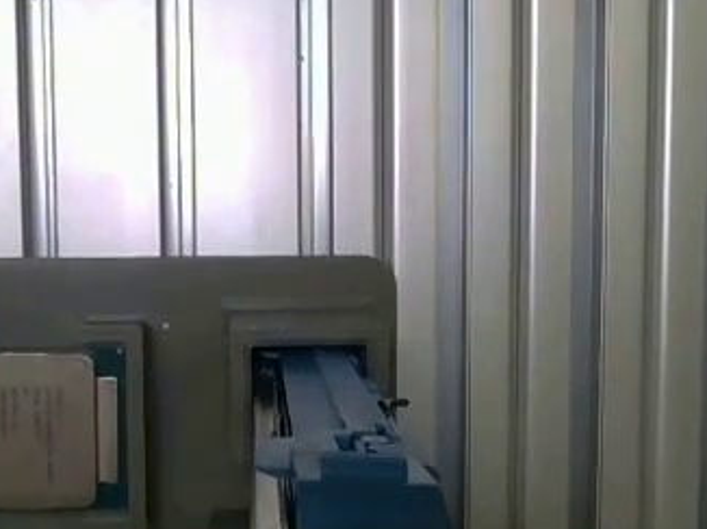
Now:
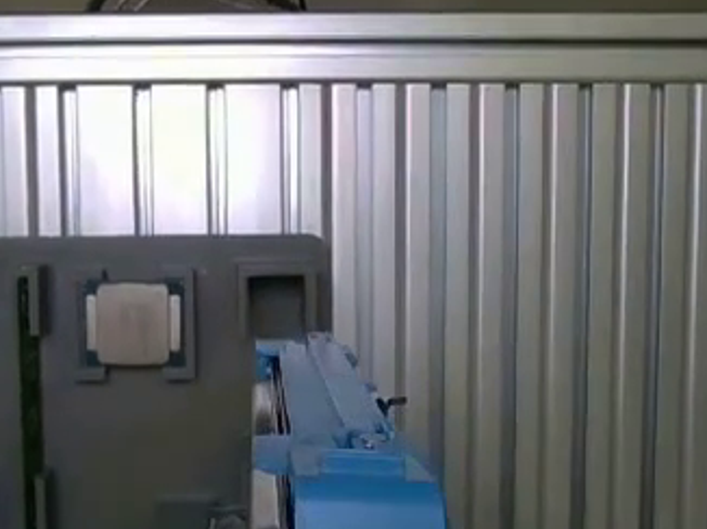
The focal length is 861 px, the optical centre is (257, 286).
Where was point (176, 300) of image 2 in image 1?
[111, 384]
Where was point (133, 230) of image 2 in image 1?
[22, 247]
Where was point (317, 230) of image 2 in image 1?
[368, 246]
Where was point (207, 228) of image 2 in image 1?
[160, 241]
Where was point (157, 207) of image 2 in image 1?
[66, 200]
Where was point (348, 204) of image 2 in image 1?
[423, 192]
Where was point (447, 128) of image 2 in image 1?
[604, 49]
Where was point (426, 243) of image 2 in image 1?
[565, 261]
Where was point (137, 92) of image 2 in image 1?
out of view
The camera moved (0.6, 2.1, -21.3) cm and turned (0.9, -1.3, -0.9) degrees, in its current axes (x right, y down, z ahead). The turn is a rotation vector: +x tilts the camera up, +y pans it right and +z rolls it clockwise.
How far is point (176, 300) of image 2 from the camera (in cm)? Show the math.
Match in image 1: (111, 384)
Lens distortion: small
With the camera's turn undone = (111, 384) rotated by (-0.9, 1.3, 0.9) degrees = (129, 395)
Disparity in y = 395 - 300 = 95 px
Pixels from centre = 395 - 286 = 109 px
Depth = (focal length * move down - pixels from centre * move ahead) / disparity = (861 * 2.1 - 109 * (-21.3)) / 95 = (1808.1 - (-2321.7)) / 95 = 4129.8 / 95 = 43.5 cm
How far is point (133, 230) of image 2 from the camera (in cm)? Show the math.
Match in image 1: (22, 247)
Lens distortion: small
With the camera's turn undone = (22, 247) rotated by (-0.9, 1.3, 0.9) degrees = (44, 257)
Disparity in x = 44 - 133 = -89 px
Pixels from centre = 44 - 257 = -213 px
Depth = (focal length * move right - pixels from centre * move ahead) / disparity = (861 * 0.6 - (-213) * (-21.3)) / (-89) = (516.6 - 4536.9) / (-89) = -4020.3 / (-89) = 45.2 cm
